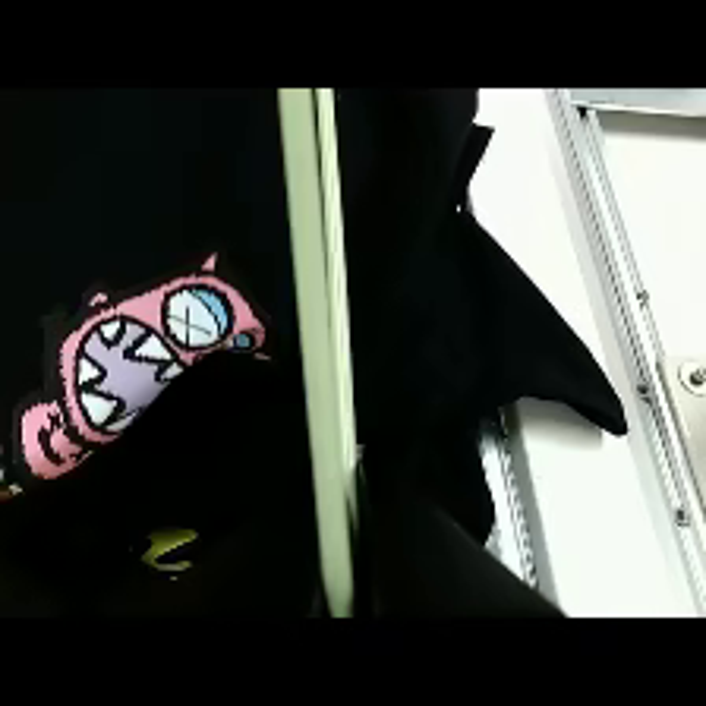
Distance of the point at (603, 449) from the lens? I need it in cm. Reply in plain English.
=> It's 39.3 centimeters away.
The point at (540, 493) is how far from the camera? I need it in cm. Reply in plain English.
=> Depth: 37.6 centimeters.
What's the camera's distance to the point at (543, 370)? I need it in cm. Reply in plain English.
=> Estimated at 38.2 centimeters.
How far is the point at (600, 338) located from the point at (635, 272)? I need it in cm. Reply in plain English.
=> I get 5.0 centimeters.
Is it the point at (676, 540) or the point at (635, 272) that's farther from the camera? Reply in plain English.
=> The point at (635, 272) is more distant.
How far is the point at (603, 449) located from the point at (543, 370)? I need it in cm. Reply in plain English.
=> I'd say 5.5 centimeters.
